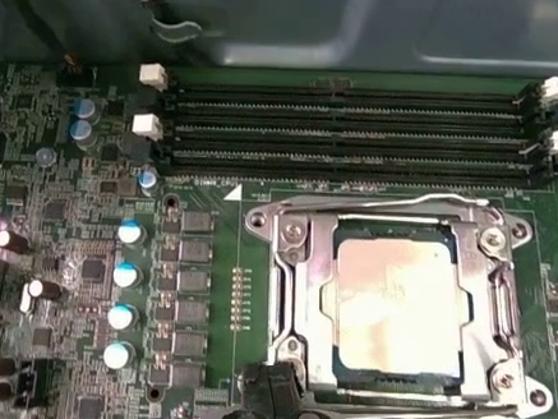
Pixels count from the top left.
The camera sees the cpu at column 397, row 300 at a depth of 6.8in.
Relative to the camera, point column 244, row 325 sits at a depth of 6.9in.
Point column 102, row 95 appears at a camera distance of 7.6in.
Measured from the camera, point column 47, row 91 is 7.6in away.
The camera's distance to point column 390, row 30 comes out to 7.1in.
